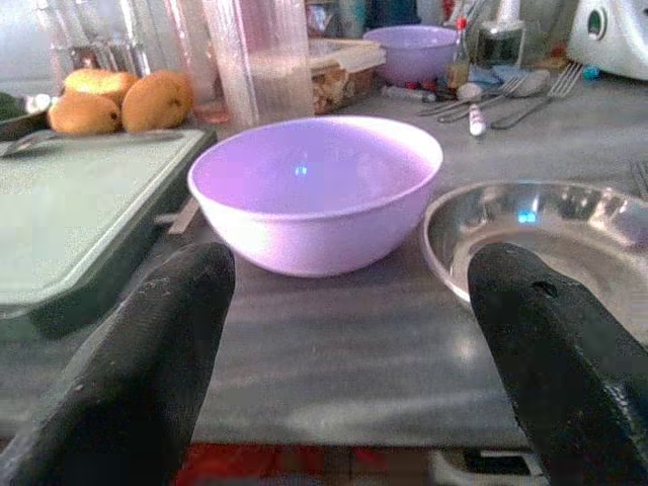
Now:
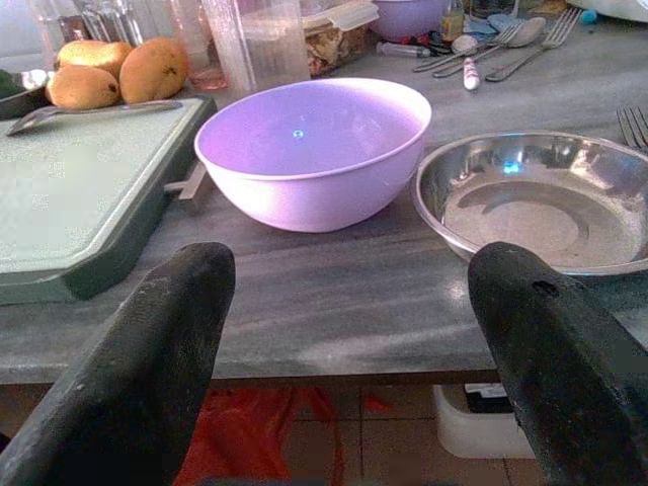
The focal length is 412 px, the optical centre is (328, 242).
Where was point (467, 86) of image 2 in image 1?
[472, 132]
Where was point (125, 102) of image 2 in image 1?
[124, 131]
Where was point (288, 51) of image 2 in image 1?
[293, 88]
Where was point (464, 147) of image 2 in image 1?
[475, 193]
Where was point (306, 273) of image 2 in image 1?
[300, 322]
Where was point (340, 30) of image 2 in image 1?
[347, 72]
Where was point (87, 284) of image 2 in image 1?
[57, 322]
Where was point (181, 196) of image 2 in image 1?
[171, 231]
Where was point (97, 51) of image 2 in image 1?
[103, 79]
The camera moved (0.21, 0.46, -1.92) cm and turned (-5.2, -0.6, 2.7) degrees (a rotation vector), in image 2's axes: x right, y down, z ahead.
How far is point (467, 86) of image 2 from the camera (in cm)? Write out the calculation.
Match in image 1: (472, 132)
Lens distortion: small
With the camera's turn undone = (472, 132) rotated by (5.2, 0.6, -2.7) degrees = (475, 83)
Disparity in x = 475 - 467 = 8 px, too small to triangulate
Depth ≈ 41.3 cm
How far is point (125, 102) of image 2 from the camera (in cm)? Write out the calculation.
Match in image 1: (124, 131)
Lens distortion: small
With the camera's turn undone = (124, 131) rotated by (5.2, 0.6, -2.7) degrees = (118, 100)
Disparity in x = 118 - 125 = -7 px, too small to triangulate
Depth ≈ 46.8 cm
